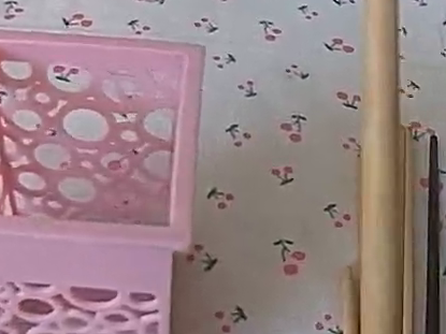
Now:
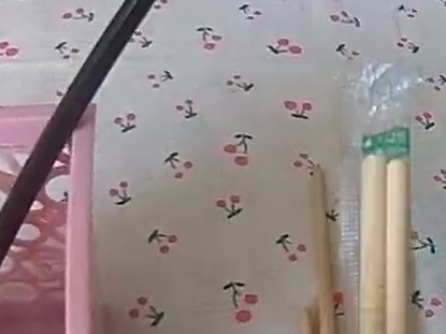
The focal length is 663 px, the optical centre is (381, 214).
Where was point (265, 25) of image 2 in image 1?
[322, 25]
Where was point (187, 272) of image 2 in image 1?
[241, 226]
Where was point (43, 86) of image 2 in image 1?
hidden
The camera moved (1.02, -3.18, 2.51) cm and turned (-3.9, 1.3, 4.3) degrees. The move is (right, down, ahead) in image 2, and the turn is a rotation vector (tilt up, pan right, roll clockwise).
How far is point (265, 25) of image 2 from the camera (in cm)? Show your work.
In image 1: (322, 25)
Lens distortion: too large to triangulate
Depth by eye ≈ 34.9 cm
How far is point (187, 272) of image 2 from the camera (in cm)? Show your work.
In image 1: (241, 226)
Lens distortion: too large to triangulate
Depth by eye ≈ 25.3 cm
